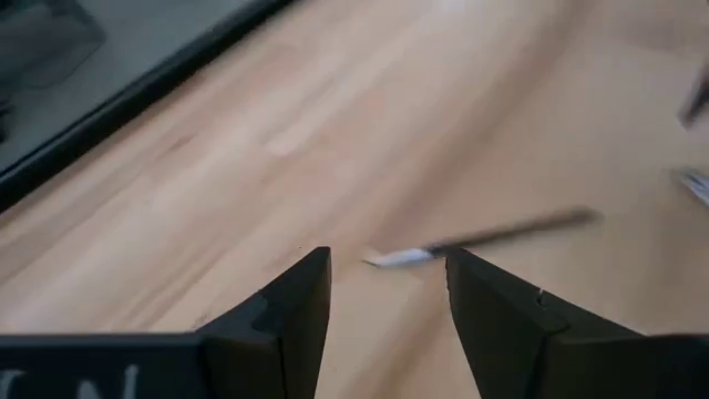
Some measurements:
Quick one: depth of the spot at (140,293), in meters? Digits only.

0.229

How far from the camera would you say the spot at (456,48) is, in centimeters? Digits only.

32.3

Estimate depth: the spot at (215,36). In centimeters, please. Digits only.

35.8

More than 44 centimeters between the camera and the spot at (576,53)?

No.

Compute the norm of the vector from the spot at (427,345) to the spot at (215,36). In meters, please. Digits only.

0.346

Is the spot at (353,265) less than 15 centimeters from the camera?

No.

